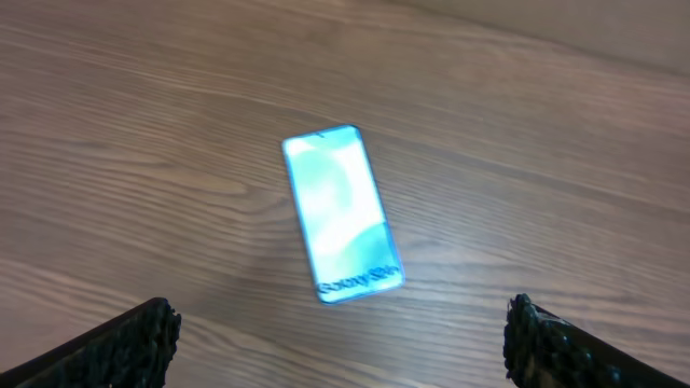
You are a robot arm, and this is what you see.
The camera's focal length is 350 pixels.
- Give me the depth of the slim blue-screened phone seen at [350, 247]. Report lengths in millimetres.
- 315 millimetres.
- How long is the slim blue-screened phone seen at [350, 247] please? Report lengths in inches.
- 6.3 inches.
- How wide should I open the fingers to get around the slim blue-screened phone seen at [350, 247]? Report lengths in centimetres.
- 7.7 centimetres.
